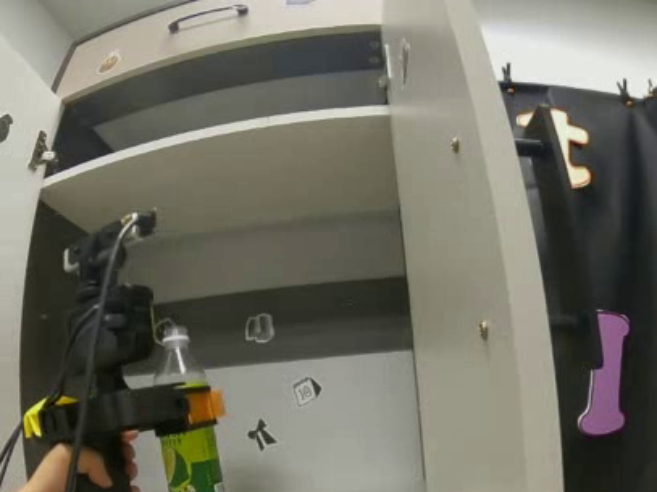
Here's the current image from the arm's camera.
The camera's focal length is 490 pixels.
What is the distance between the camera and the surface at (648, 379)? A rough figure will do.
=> 32 inches
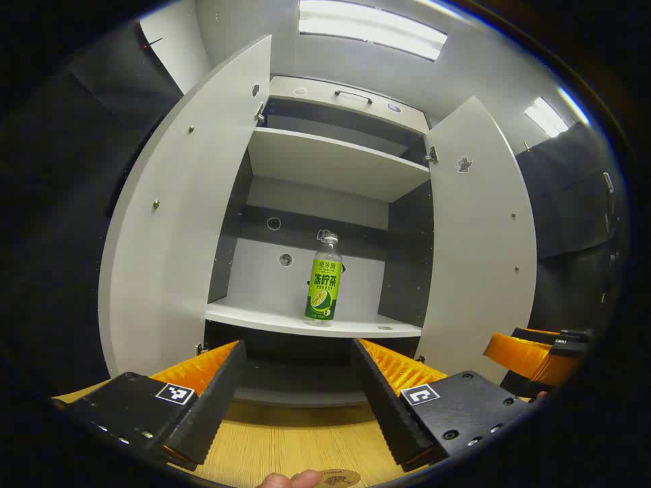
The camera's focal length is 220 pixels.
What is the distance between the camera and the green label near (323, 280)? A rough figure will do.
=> 16 inches
